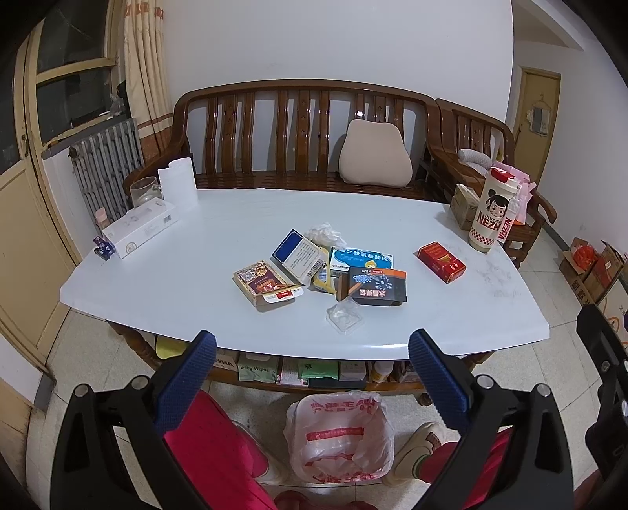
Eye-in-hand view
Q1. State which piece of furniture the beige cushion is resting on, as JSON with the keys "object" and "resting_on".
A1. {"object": "beige cushion", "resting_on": "wooden bench"}

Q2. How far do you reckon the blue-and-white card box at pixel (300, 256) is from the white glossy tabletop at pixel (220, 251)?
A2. ~169mm

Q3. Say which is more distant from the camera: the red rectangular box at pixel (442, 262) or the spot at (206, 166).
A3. the spot at (206, 166)

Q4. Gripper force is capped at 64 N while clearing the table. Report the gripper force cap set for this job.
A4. The gripper force cap is 64 N.

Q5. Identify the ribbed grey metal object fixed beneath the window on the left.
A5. It is a radiator.

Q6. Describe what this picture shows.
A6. A white table holding small boxes, a roll of paper and a tumbler stands in front of slatted wooden seating in a tiled room, with two gripper arms in the foreground.

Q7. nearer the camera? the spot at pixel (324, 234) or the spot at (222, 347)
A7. the spot at (222, 347)

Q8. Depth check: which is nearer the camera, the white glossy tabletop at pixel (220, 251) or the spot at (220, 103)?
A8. the white glossy tabletop at pixel (220, 251)

